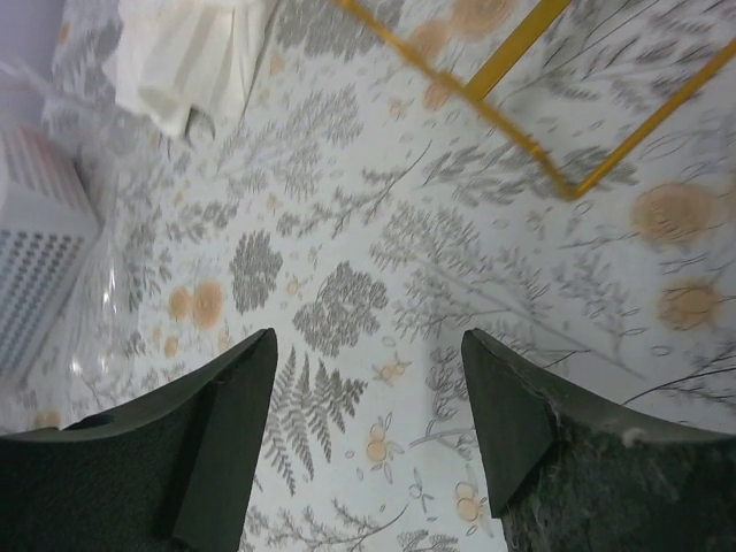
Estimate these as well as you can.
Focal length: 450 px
1. Is the spot at 447,227 nearer than 17 inches to the camera or not? Return JSON.
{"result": true}
2. Find the distance between the spot at 409,205 and the camera. Use inches. No need to be exact. Return JSON.
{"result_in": 10}
3. Are the camera and the spot at 330,438 separated by more than 6 inches? Return JSON.
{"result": true}
